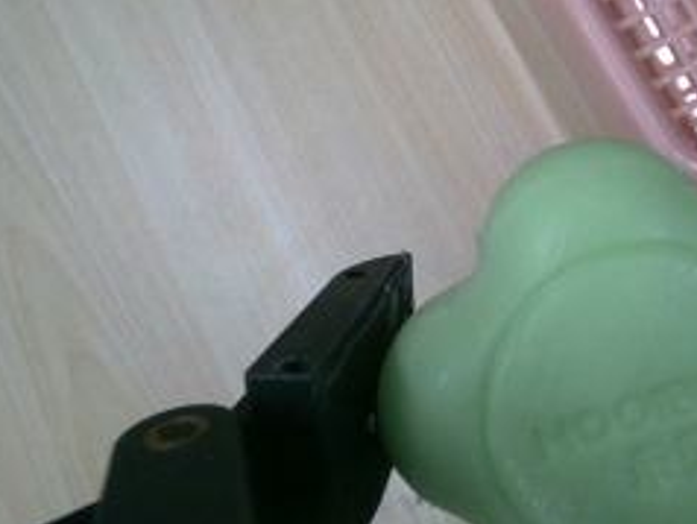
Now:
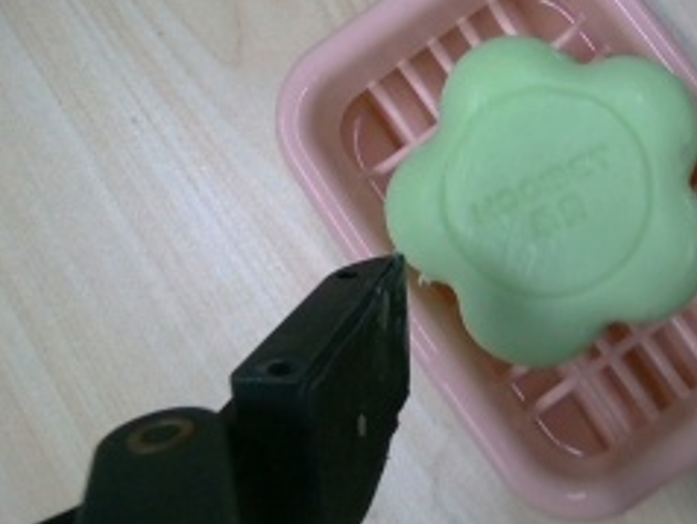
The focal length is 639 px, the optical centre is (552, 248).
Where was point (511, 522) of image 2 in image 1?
hidden
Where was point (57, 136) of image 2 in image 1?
out of view
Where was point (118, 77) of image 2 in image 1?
out of view
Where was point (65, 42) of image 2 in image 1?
out of view
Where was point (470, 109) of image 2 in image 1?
moved
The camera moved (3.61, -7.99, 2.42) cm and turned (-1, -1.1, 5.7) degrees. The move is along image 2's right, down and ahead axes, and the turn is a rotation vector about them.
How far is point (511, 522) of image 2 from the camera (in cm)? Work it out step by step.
In image 1: hidden, so can't triangulate
Estimated depth ≈ 16.5 cm
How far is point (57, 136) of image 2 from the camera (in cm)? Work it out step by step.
In image 1: out of view, so can't triangulate
Estimated depth ≈ 17.8 cm
